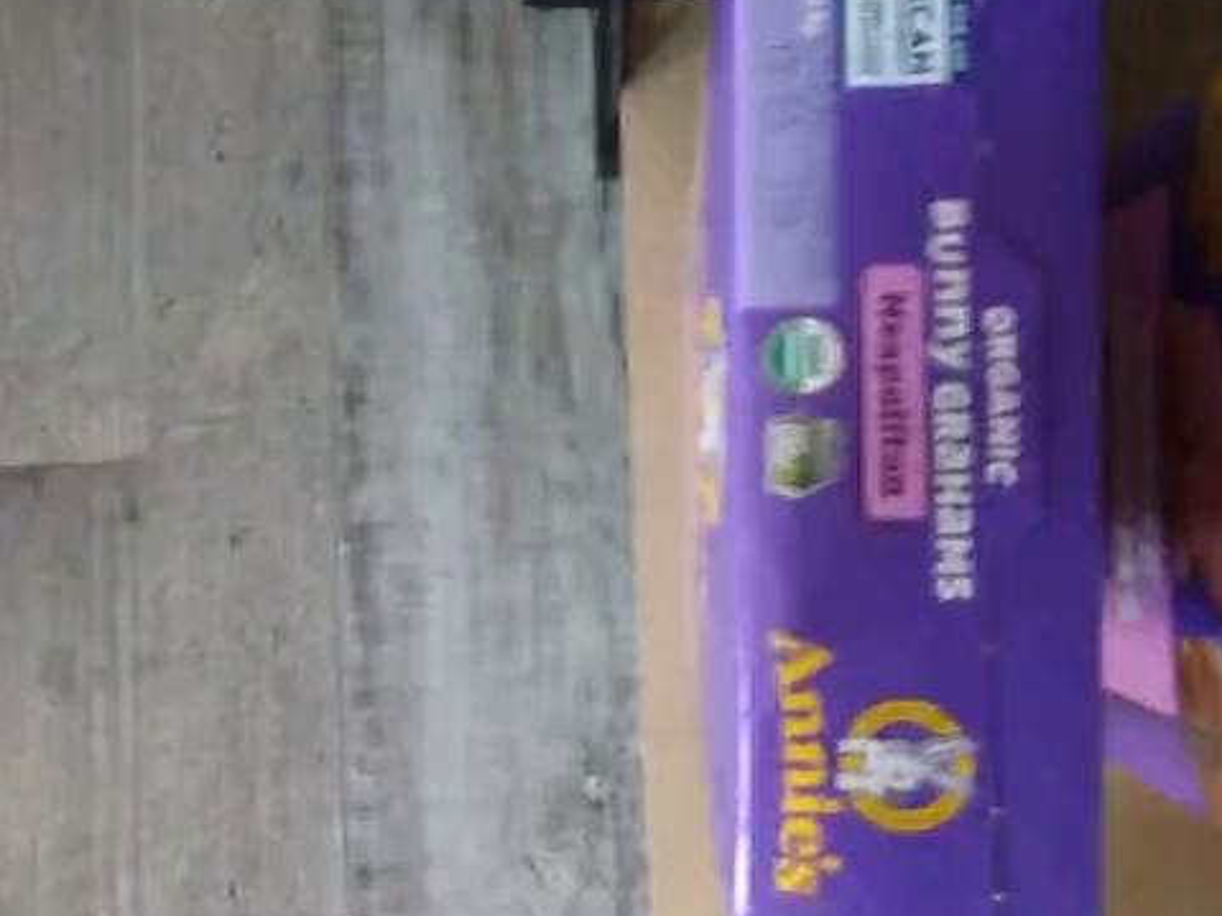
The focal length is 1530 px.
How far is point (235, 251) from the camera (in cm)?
47.6
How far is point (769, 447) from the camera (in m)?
0.193
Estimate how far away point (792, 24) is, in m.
0.197
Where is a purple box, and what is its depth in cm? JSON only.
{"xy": [1207, 192], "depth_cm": 28.2}
